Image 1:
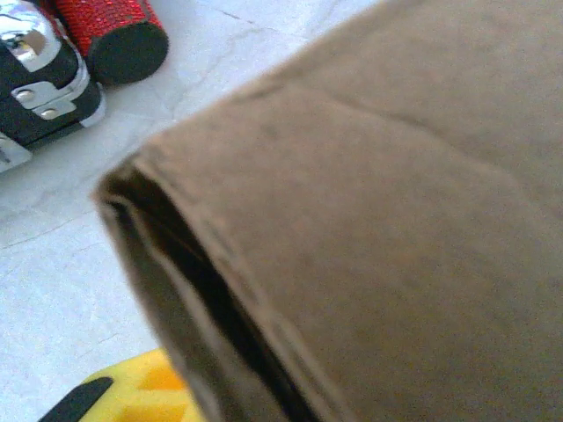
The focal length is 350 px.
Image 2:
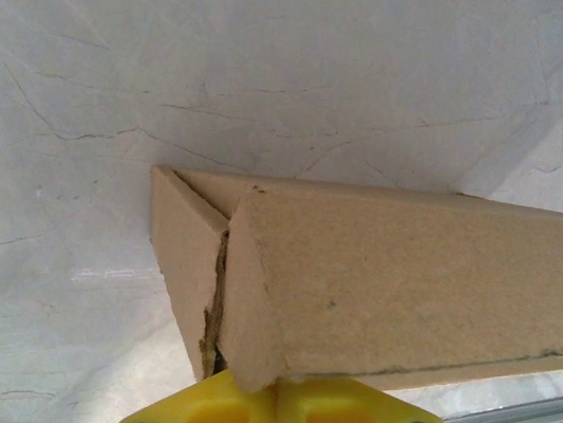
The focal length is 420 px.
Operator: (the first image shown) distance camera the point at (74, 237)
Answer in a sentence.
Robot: In camera coordinates, the point at (74, 237) has a depth of 157 mm.
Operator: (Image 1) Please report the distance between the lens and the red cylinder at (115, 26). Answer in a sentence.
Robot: Measured from the camera, the red cylinder at (115, 26) is 141 mm away.
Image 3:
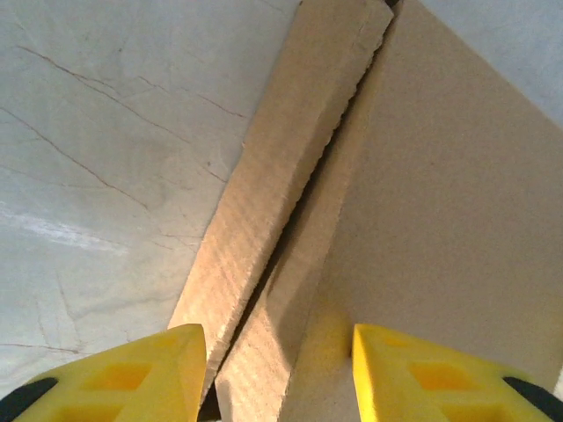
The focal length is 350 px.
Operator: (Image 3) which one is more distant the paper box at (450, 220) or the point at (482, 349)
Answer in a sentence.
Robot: In terms of distance to the camera, between the paper box at (450, 220) and the point at (482, 349) the larger belongs to the point at (482, 349).
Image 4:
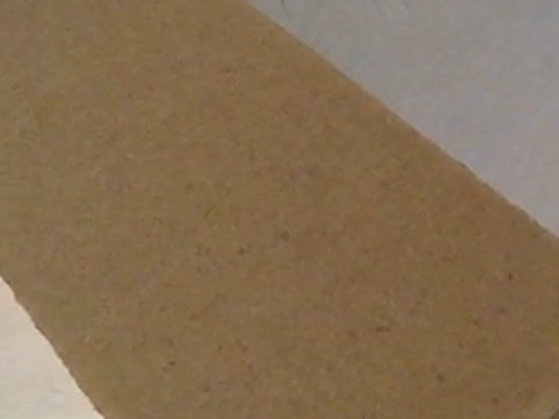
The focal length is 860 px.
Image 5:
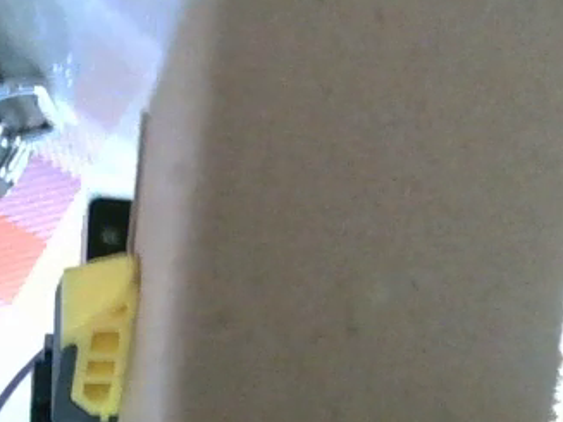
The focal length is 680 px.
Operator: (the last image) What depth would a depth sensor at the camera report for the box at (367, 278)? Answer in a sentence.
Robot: Looking through the camera, the box at (367, 278) is about 70 mm away.
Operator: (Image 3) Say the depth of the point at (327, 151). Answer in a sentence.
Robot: The estimated depth of the point at (327, 151) from the camera is 95 mm.
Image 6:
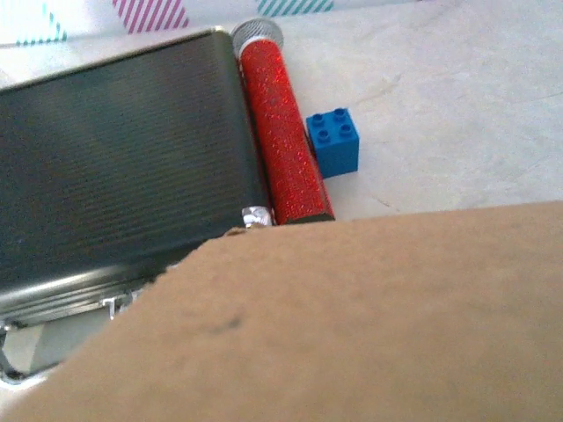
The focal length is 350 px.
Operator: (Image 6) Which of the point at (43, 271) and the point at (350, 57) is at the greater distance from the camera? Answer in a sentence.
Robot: When the point at (43, 271) and the point at (350, 57) are compared by camera distance, the farther is the point at (350, 57).
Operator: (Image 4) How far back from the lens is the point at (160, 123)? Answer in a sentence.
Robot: Relative to the camera, the point at (160, 123) sits at a depth of 97 mm.
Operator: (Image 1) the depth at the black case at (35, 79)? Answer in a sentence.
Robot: In camera coordinates, the black case at (35, 79) has a depth of 121 mm.
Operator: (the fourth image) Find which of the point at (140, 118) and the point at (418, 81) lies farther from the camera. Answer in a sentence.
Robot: Depth comparison of the point at (140, 118) and the point at (418, 81): the farther is the point at (418, 81).
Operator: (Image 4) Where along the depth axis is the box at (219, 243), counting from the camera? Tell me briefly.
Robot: The depth of the box at (219, 243) is 86 mm.
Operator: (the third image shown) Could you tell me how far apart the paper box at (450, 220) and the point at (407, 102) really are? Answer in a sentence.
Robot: The point at (407, 102) lies at a distance from the paper box at (450, 220) of about 41 mm.
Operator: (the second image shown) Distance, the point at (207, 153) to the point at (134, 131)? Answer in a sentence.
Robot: The point at (134, 131) lies at a distance from the point at (207, 153) of about 37 mm.
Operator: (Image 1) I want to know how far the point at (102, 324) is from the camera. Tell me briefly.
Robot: The scene depth at the point at (102, 324) is 149 mm.
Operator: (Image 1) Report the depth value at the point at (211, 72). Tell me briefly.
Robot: The point at (211, 72) is at a depth of 180 mm.
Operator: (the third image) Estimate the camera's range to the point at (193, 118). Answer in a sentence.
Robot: As far as I can tell, the point at (193, 118) is 111 mm from the camera.
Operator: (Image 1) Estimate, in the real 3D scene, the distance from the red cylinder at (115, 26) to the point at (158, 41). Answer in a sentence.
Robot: Measured point to point, the red cylinder at (115, 26) and the point at (158, 41) are 22 mm apart.
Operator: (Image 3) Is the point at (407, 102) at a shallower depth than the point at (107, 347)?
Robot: Yes
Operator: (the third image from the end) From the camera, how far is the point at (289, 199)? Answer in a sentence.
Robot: In camera coordinates, the point at (289, 199) has a depth of 87 mm.
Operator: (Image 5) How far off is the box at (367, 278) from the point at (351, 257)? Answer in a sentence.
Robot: As the crow flies, the point at (351, 257) to the box at (367, 278) is 3 mm.
